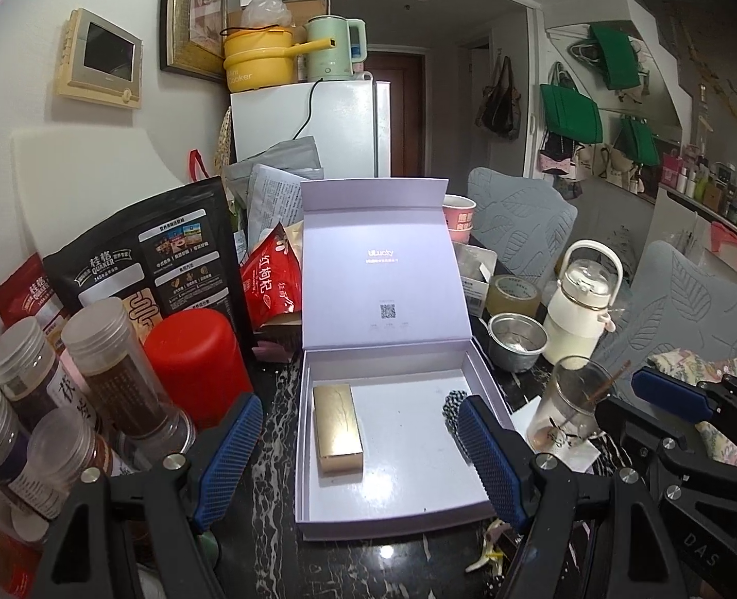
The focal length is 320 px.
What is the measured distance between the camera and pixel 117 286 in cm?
26.7

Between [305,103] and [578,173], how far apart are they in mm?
1792

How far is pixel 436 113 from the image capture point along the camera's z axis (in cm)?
311.4

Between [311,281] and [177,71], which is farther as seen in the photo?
[177,71]

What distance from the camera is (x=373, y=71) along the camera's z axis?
3.038m

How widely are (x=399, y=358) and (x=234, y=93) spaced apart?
0.921 metres

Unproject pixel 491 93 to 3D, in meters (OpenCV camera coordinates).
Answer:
(0.899, -1.497, 1.818)

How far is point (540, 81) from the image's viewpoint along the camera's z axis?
1.350 meters

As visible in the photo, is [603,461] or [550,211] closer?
[603,461]

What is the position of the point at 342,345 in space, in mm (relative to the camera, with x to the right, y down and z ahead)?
(-33, 57, 390)

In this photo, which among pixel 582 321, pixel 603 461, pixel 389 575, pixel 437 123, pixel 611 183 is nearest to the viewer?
pixel 389 575

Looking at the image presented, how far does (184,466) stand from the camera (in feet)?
0.216

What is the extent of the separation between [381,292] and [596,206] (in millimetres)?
2258

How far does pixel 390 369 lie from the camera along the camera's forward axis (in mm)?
414

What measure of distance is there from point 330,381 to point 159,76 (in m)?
0.732

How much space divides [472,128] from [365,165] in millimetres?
2179

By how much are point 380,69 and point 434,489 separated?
4.009 meters

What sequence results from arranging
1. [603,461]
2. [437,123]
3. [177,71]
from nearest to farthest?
1. [603,461]
2. [177,71]
3. [437,123]

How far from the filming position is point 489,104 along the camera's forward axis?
183.9 centimetres

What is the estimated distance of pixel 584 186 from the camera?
1.763m

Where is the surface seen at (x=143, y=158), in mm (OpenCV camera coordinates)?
(-402, -262, 424)

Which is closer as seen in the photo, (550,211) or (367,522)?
(367,522)

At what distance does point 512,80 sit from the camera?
64.43 inches
